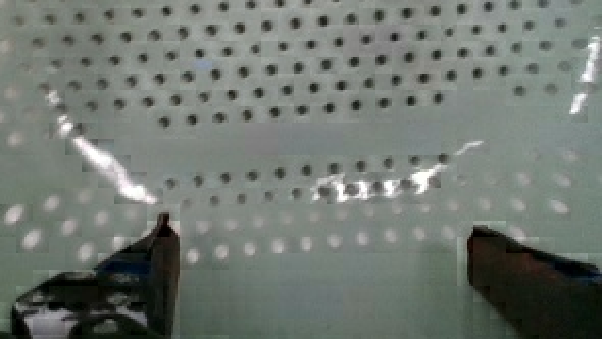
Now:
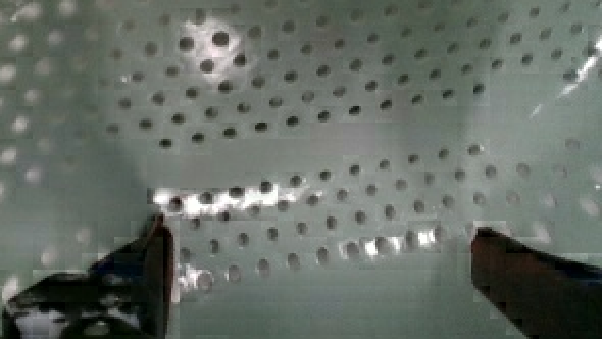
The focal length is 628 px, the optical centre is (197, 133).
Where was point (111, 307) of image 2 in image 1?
on the gripper
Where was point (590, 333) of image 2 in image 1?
on the gripper
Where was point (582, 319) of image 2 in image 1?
on the gripper
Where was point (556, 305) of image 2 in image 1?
on the gripper
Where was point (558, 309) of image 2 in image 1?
on the gripper
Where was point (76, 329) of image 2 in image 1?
on the gripper
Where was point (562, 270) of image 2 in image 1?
on the gripper
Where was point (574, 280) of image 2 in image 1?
on the gripper
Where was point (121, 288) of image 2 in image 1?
on the gripper
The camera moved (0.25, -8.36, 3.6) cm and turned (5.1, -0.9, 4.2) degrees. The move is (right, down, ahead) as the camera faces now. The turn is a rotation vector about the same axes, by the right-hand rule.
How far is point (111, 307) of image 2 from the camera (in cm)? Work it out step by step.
Match in image 1: it moves with the camera, so can't triangulate
Depth by eye ≈ 11.1 cm
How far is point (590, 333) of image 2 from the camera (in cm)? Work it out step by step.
Match in image 1: it moves with the camera, so can't triangulate
Depth by eye ≈ 12.2 cm
